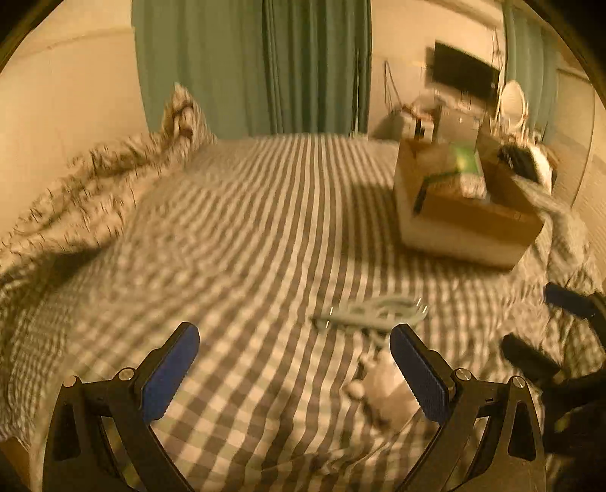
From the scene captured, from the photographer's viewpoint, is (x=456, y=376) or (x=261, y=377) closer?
(x=456, y=376)

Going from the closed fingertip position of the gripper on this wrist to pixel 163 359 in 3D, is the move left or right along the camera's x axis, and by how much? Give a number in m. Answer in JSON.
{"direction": "left", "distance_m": 0.049}

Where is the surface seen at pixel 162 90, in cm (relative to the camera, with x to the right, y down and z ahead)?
(-50.4, -64.7, 60.6)

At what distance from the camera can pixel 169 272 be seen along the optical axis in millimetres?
205

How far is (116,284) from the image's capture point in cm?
18.0

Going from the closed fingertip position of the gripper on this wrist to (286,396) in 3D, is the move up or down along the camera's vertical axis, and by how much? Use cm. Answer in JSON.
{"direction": "down", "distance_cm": 6.4}

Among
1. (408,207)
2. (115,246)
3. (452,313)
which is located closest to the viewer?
(452,313)

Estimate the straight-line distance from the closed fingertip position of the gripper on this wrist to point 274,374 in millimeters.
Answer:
58

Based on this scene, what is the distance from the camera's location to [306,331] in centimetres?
21.6

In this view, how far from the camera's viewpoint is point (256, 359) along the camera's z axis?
15.8cm

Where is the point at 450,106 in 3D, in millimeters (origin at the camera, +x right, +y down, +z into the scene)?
(1226, -1202, 1226)

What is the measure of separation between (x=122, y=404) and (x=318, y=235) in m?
0.302

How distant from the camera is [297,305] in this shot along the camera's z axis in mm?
240

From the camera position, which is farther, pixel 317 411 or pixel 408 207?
pixel 408 207

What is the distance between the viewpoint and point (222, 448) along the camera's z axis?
9.7cm

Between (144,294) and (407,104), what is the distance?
227.0cm

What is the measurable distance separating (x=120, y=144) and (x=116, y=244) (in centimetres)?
28.0

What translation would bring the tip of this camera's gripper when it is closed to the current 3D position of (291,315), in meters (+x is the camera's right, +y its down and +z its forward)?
(-0.003, 0.019, 0.090)

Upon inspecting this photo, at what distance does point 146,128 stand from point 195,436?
2.737 ft

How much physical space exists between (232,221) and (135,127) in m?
0.562

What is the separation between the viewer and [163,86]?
0.601m

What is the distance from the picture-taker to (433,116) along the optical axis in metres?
1.384

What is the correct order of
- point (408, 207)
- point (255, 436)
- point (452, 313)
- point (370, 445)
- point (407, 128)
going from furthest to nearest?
point (407, 128)
point (408, 207)
point (452, 313)
point (370, 445)
point (255, 436)

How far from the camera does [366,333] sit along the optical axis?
22.3cm

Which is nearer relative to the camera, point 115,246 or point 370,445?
point 370,445

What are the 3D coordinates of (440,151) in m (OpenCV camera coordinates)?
(0.211, -0.158, 0.264)

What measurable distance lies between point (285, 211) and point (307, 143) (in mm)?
322
